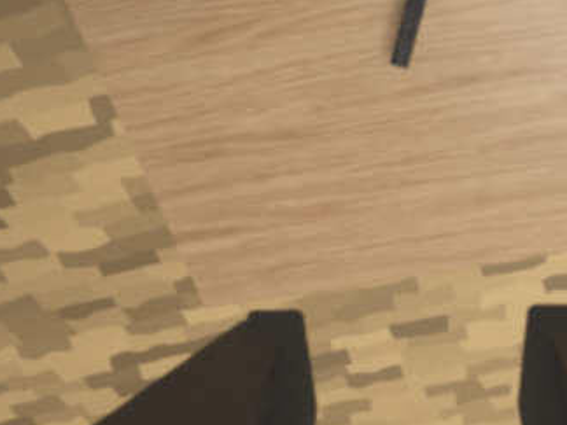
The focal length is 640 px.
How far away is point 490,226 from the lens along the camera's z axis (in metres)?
0.353

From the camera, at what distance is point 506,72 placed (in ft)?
1.008

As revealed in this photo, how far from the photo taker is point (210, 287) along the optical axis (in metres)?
0.406

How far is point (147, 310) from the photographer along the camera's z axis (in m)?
0.424

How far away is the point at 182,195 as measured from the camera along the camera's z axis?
1.229ft
